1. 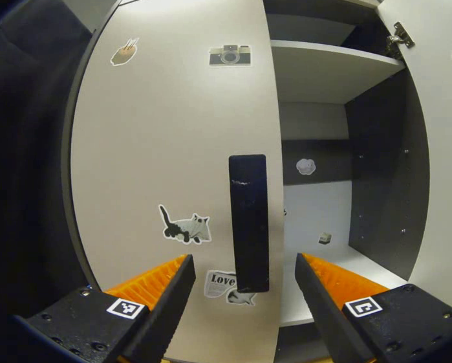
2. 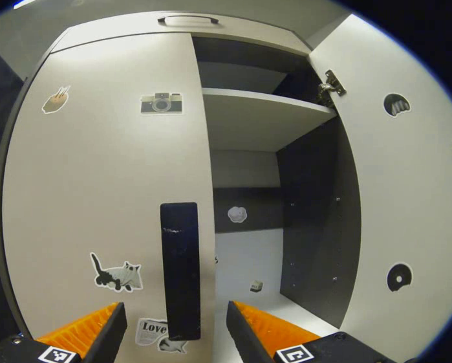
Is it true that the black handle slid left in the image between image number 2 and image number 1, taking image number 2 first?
no
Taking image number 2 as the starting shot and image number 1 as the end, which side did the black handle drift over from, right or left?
left
